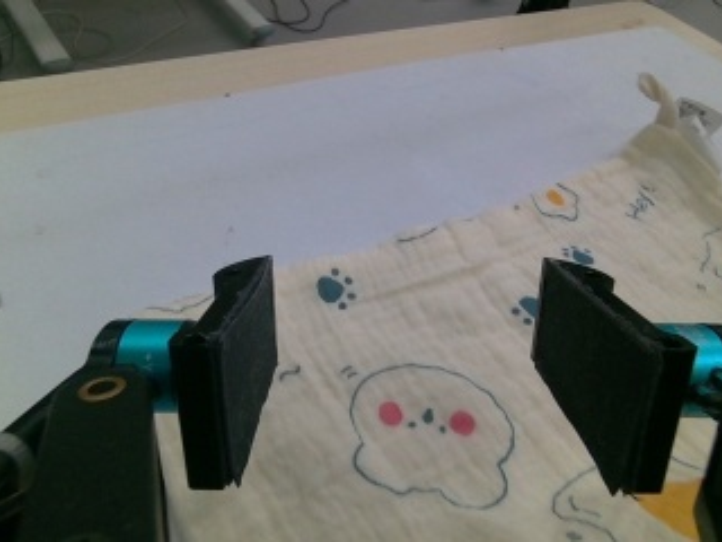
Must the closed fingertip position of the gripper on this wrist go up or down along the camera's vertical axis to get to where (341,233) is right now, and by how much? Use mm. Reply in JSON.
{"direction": "up", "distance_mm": 23}

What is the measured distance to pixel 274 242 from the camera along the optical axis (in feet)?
0.664

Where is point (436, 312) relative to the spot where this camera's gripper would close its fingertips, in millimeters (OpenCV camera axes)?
(21, 9, 80)

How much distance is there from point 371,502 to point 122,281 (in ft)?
0.383

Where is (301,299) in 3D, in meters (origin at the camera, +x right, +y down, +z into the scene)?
(-0.023, 0.011, 0.187)

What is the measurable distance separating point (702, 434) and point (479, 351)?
0.086m

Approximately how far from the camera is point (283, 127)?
251 mm

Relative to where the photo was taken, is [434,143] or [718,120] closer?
[434,143]

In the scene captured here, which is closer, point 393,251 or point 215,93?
point 393,251

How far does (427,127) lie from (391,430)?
0.174m

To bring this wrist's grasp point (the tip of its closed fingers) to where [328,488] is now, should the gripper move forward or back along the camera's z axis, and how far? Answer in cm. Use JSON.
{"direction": "forward", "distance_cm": 3.3}

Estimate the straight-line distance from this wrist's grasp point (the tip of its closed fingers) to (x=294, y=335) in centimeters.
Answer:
7.3

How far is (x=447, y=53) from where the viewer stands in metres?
0.332

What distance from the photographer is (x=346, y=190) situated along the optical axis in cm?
22.9

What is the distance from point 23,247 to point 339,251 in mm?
119

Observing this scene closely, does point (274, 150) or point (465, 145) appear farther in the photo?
point (465, 145)

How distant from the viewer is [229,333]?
7.4cm

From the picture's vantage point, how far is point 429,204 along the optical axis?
232mm

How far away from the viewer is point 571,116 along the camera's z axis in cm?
30.5

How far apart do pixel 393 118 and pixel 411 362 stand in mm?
150

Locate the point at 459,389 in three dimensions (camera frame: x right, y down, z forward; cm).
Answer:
(3.5, 4.2, 17.4)

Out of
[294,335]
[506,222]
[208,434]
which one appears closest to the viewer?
[208,434]

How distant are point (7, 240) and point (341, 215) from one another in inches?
5.11

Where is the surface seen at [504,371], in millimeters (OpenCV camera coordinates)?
(53, 37, 182)

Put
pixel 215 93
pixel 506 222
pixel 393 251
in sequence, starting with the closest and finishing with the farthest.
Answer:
pixel 393 251
pixel 506 222
pixel 215 93

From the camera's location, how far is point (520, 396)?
17.6 centimetres

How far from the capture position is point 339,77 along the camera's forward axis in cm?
28.8
